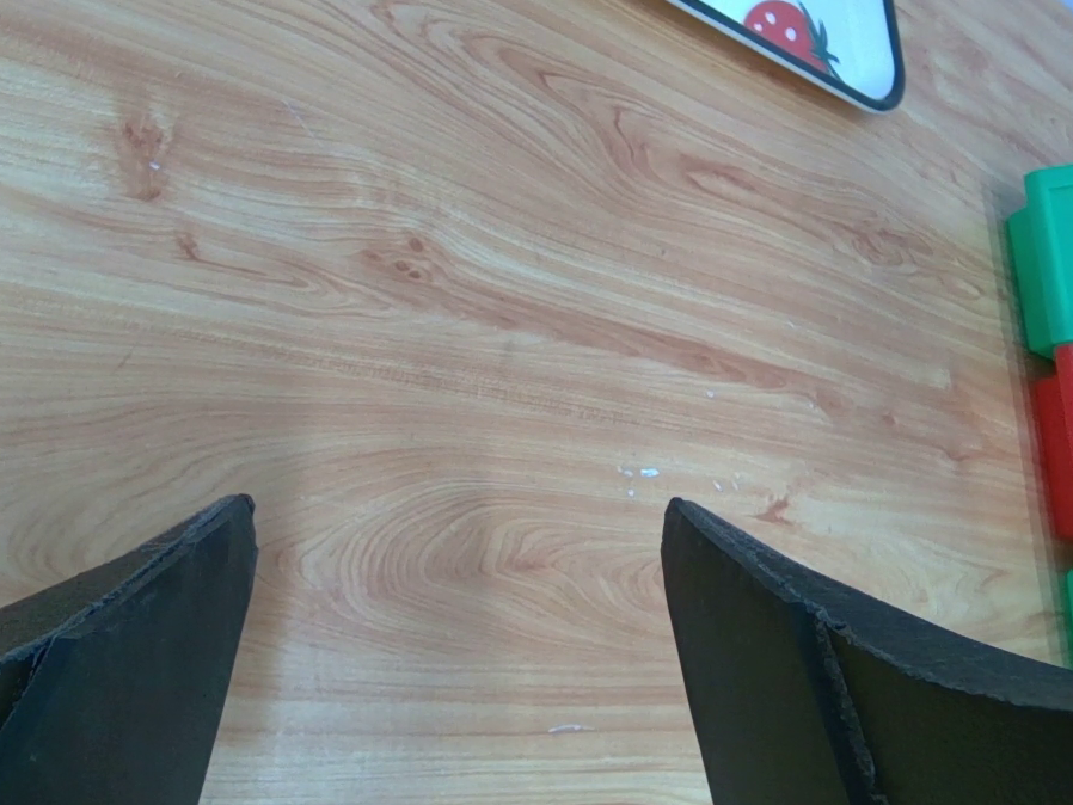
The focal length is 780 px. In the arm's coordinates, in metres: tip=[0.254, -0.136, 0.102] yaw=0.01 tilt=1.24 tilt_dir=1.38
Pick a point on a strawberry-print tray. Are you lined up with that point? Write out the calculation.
Strawberry-print tray: at (819, 28)
Where the gripper would land if it went straight down: (298, 573)
Offset right in the image ≈ 0.282 m
Offset up in the image ≈ 0.330 m
Image right, in the arm's axes = (cos(yaw), sin(yaw)) = (cos(0.01), sin(0.01)) = (1.000, 0.010)
Image up, in the arm's axes = (-sin(yaw), cos(yaw)) = (-0.010, 1.000)
Move = offset right × image right + offset up × image up = 0.282 × (1.000, 0.010) + 0.330 × (-0.010, 1.000) = (0.279, 0.333) m
Target = tip + move = (0.254, -0.136) + (0.279, 0.333) = (0.533, 0.197) m
Distance to move = √(0.279² + 0.333²) = 0.434 m
Lined up (within 0.02 m)? 0.434 ≥ 0.02, so no
